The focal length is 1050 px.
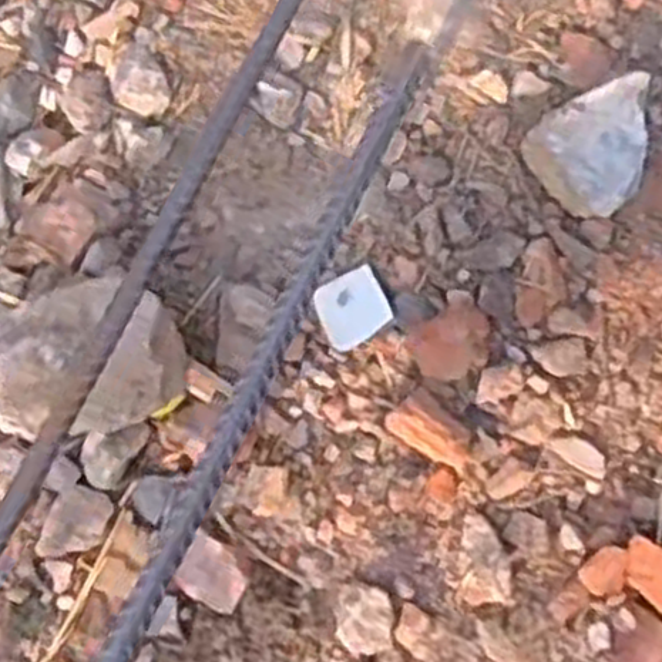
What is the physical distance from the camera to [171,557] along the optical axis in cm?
53.8

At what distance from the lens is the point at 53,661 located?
52.0 centimetres

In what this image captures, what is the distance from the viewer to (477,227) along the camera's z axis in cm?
56.6

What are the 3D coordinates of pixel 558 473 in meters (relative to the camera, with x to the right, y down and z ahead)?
(0.113, 0.069, 0.549)

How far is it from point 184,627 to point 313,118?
27.2 cm

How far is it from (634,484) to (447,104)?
21.9 cm

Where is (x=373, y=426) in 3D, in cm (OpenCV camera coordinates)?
(2.1, 4.7, 54.9)

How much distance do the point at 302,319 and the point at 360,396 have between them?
5.0 cm

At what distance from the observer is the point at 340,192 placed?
566mm

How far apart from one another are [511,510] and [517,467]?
0.021m

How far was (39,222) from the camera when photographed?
22.06 inches

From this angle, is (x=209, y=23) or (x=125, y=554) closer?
(x=125, y=554)

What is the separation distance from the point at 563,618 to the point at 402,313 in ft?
0.534

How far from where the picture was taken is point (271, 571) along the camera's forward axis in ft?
1.740

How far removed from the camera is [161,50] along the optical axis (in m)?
0.588

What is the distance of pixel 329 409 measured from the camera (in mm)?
551

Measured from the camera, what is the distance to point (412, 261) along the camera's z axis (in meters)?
0.554

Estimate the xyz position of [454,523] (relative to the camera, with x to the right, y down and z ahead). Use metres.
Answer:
(0.060, 0.094, 0.543)

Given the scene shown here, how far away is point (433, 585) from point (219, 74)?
0.297 m
